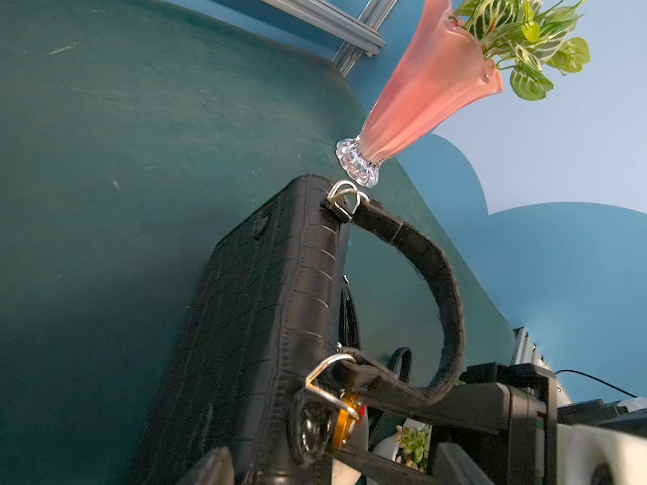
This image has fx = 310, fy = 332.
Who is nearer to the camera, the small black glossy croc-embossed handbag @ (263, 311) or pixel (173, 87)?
the small black glossy croc-embossed handbag @ (263, 311)

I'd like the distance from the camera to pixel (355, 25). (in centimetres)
59.3 cm

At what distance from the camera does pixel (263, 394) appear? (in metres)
0.120 m

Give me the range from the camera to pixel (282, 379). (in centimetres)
12.4 cm

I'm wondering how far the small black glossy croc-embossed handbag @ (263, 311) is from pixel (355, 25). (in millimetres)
606 mm

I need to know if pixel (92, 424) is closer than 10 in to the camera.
yes

